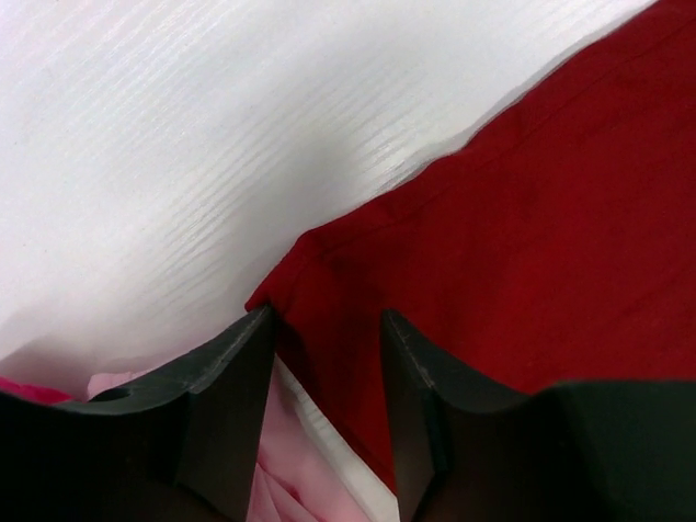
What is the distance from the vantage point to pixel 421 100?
14.6cm

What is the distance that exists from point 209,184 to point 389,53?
0.07 m

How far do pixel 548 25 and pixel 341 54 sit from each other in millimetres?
70

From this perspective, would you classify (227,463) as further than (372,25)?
No

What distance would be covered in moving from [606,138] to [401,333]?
0.338ft

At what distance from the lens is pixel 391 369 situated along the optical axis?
0.401 ft

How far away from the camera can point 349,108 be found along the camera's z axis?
14.5 cm

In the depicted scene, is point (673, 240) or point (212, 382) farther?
point (673, 240)

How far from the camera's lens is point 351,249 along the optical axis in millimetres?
155

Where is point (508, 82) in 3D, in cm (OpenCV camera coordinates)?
(5.4, -6.1, 14.6)

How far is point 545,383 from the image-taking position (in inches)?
6.74

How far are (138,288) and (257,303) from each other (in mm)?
43

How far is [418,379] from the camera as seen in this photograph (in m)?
0.09

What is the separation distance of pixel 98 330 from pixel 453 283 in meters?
0.13

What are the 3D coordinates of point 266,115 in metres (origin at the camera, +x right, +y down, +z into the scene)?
(-0.027, -0.049, 0.144)

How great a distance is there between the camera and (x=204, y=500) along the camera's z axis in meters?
0.08

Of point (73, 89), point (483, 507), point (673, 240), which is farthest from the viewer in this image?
point (673, 240)

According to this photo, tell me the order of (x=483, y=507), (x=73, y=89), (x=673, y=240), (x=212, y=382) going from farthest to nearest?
1. (x=673, y=240)
2. (x=73, y=89)
3. (x=212, y=382)
4. (x=483, y=507)

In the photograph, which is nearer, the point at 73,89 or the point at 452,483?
the point at 452,483

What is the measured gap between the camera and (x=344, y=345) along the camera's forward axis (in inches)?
6.44

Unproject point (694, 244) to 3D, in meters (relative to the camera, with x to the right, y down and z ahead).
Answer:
(0.129, -0.006, 0.160)

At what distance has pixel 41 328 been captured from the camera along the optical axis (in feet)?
0.50

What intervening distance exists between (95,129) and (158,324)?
70mm
